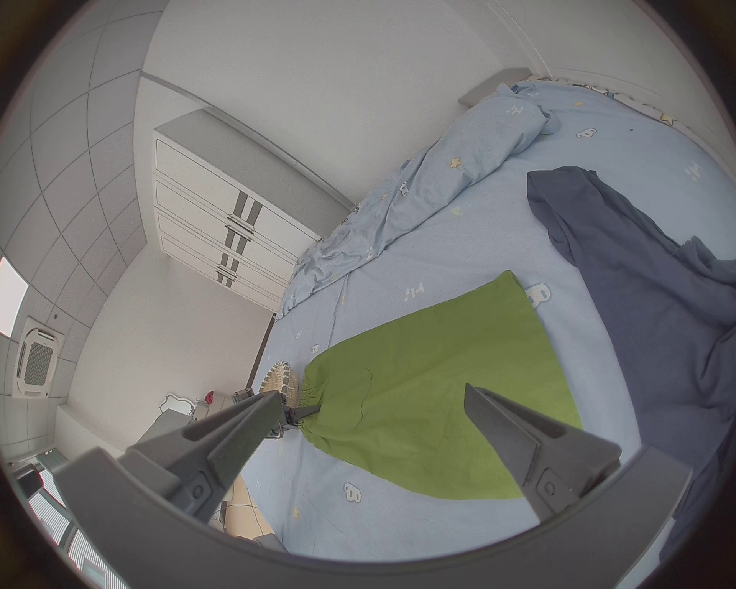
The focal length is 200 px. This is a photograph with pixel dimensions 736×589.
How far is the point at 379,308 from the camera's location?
48.4cm

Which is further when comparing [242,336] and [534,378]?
[242,336]

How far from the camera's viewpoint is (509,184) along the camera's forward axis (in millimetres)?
331

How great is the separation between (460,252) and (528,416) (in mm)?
362

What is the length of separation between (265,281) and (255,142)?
1.303 m

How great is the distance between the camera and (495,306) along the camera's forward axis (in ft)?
0.848

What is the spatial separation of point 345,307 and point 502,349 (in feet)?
1.546

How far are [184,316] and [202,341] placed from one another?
1.507 ft

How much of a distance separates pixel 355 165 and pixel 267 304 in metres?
1.908

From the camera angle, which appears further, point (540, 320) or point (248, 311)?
point (248, 311)

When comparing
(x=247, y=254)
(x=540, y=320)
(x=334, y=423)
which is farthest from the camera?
(x=247, y=254)

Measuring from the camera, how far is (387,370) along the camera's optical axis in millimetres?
350

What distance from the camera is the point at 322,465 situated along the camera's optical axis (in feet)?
1.151

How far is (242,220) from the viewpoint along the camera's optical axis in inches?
50.73

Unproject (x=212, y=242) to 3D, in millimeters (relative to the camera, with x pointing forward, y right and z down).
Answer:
(1522, -1434, -492)

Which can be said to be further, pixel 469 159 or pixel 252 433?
pixel 469 159

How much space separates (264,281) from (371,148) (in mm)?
1589

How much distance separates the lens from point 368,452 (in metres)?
0.270

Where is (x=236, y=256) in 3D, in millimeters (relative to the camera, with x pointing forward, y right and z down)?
(1644, -1226, -366)

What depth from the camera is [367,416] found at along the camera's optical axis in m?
0.313

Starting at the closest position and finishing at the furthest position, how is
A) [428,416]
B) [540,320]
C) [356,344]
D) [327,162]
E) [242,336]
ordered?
[540,320]
[428,416]
[356,344]
[327,162]
[242,336]

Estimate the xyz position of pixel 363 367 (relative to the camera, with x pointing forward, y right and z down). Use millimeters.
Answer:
(397, -7, 148)

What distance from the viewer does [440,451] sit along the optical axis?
0.672ft
